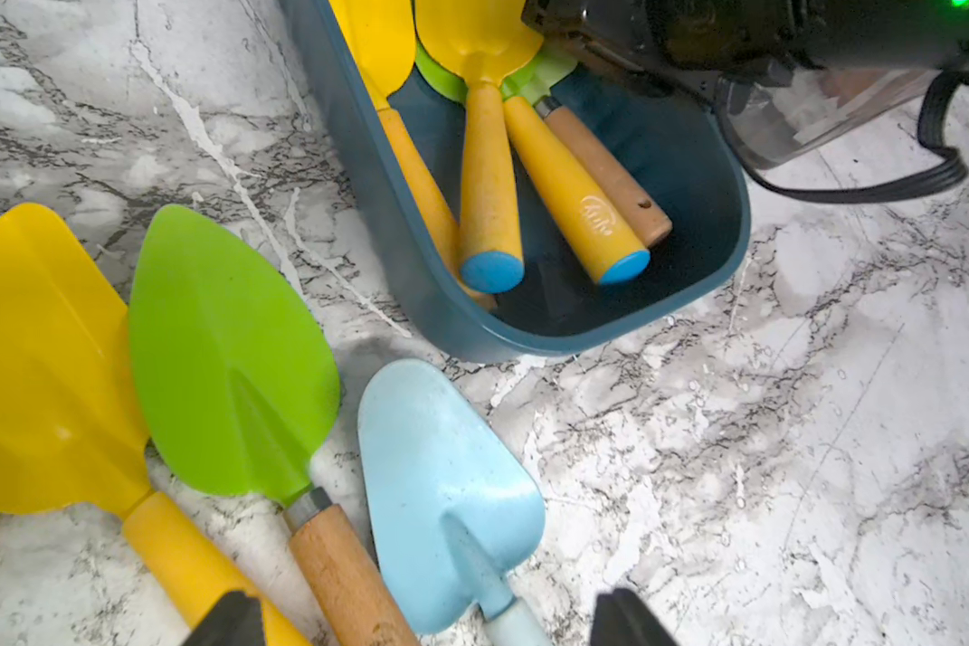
[request] For the light blue shovel seen at (442, 490), what's the left/right correction for the gripper?
[reply] 0.4 inches to the right
[request] Tell me how much farther the gripper must advance to line up with the light blue shovel seen at (442, 490).
[reply] 4.5 inches
